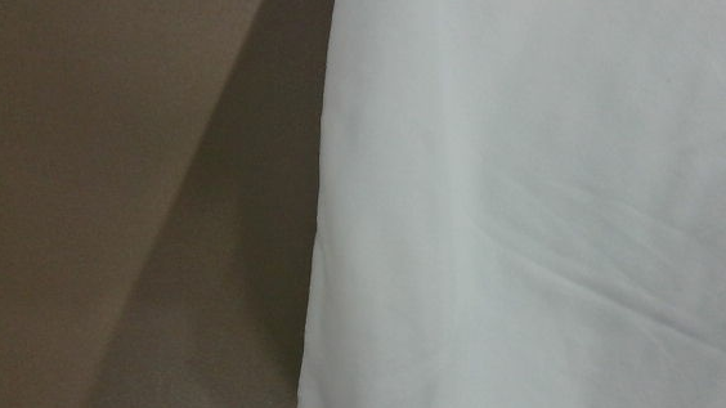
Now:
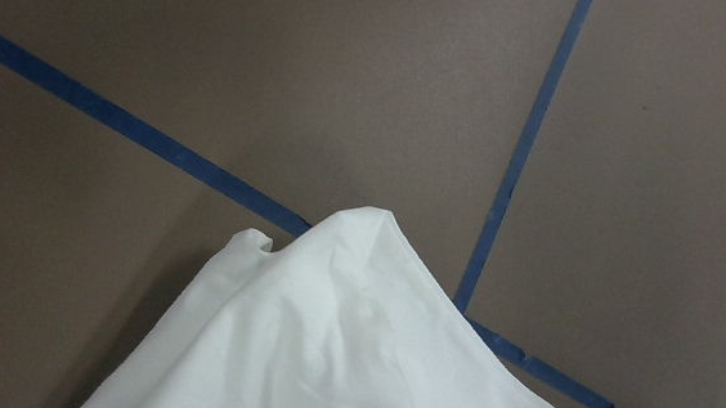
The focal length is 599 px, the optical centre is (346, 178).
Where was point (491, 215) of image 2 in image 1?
out of view
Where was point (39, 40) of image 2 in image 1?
out of view
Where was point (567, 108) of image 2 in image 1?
out of view
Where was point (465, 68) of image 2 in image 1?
out of view
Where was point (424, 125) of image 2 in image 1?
out of view
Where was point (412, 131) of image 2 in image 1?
out of view
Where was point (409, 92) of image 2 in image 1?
out of view
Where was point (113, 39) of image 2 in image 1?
out of view
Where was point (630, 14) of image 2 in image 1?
out of view
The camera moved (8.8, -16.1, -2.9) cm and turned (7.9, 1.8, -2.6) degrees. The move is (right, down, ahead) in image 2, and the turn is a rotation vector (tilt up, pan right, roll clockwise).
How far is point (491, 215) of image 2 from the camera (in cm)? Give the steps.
In image 1: out of view, so can't triangulate
Depth ≈ 33.9 cm
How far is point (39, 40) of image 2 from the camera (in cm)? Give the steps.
In image 1: out of view, so can't triangulate
Depth ≈ 25.4 cm
